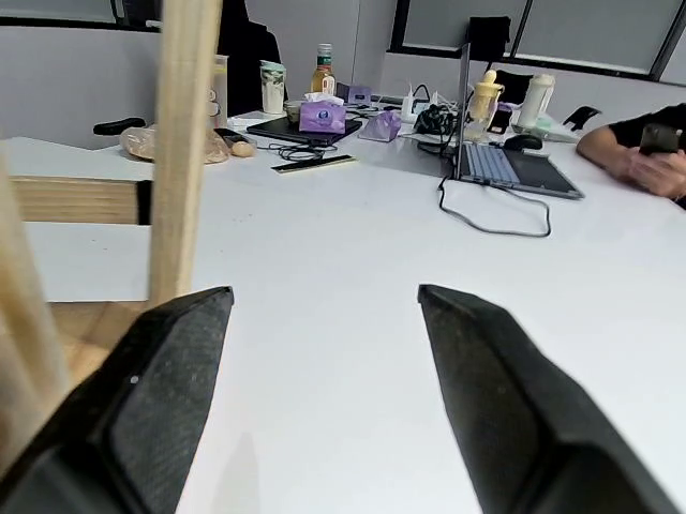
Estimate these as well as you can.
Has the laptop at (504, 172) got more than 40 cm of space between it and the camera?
yes
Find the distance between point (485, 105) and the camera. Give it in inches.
36.2 in
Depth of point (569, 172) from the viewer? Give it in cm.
70.9 cm
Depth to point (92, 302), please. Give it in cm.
26.5 cm
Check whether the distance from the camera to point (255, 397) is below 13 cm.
no
